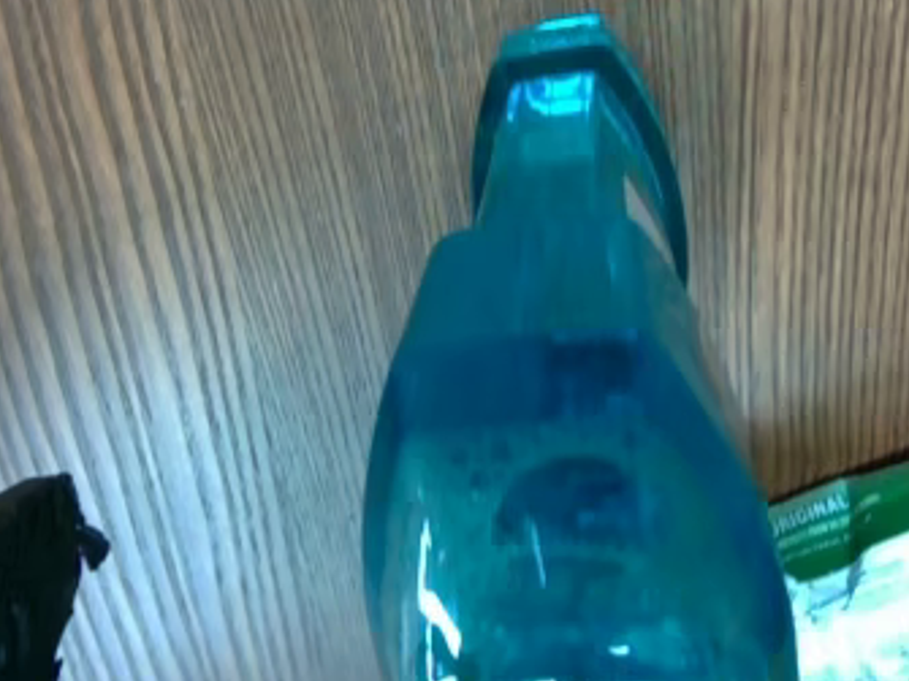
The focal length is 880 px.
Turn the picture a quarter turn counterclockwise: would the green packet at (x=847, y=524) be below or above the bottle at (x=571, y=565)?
above
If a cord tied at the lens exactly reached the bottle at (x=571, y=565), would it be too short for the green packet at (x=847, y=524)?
yes
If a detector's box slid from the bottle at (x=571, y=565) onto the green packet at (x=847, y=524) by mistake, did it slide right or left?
right
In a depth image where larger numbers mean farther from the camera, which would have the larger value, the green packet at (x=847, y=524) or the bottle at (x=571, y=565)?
the green packet
